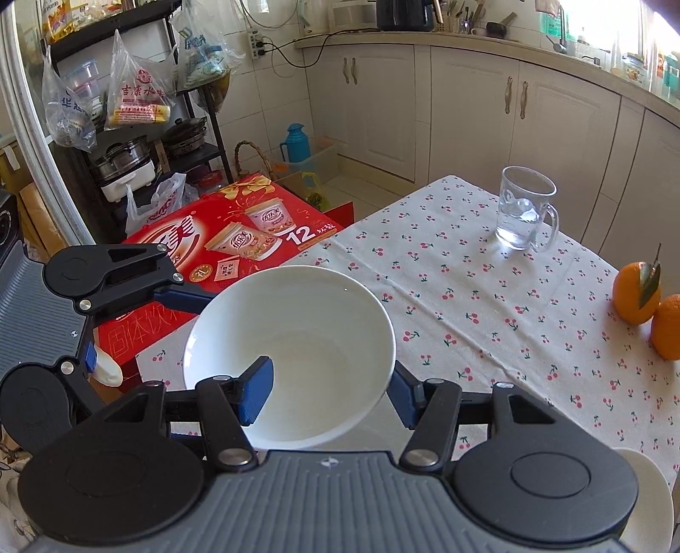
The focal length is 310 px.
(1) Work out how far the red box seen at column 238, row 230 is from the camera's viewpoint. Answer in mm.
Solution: 533 millimetres.
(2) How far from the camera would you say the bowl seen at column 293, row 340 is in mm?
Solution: 175 millimetres.
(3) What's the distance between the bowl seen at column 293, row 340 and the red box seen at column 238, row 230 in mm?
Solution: 407 millimetres.
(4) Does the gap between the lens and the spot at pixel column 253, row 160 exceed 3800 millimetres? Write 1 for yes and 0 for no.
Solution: 0
